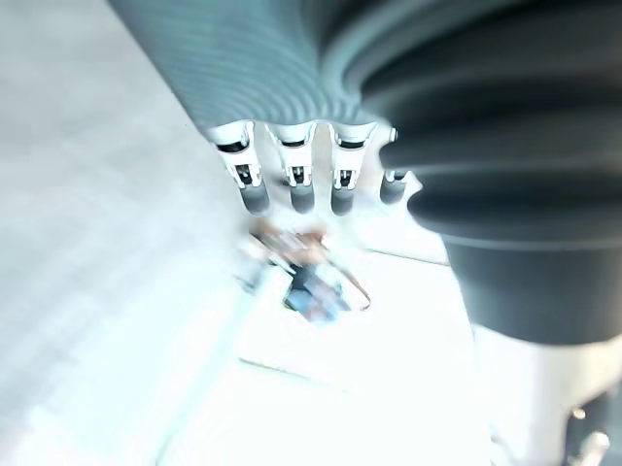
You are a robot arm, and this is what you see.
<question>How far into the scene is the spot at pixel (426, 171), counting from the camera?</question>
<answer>80 millimeters, roughly.</answer>
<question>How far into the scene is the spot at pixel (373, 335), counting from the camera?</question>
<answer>1367 millimeters, roughly.</answer>
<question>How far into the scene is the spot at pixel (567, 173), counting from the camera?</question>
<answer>61 millimeters, roughly.</answer>
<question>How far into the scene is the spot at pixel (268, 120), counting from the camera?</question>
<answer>100 millimeters, roughly.</answer>
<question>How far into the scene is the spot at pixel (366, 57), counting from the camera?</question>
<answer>67 millimeters, roughly.</answer>
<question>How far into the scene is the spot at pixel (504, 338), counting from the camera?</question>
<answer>117 millimeters, roughly.</answer>
